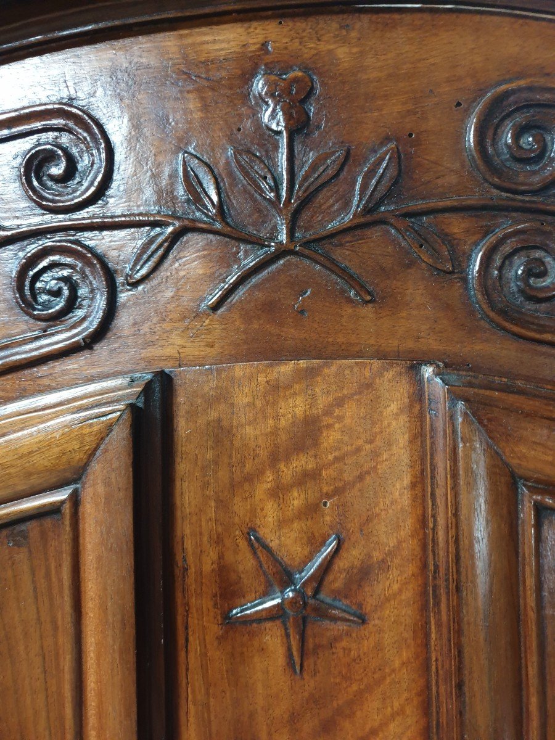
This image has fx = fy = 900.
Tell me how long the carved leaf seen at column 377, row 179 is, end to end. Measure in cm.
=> Looks like 4.0 cm.
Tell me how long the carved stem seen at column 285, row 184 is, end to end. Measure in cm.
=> Looks like 5.9 cm.
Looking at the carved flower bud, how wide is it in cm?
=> That'd be about 2.8 cm.
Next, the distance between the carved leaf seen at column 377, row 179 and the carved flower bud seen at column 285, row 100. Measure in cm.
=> They're about 6.2 cm apart.
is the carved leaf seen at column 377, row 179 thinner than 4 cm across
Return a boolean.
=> True
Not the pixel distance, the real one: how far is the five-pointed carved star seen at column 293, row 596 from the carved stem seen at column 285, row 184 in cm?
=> Straight line: 21.0 cm.
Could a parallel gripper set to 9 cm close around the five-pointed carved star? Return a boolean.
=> True
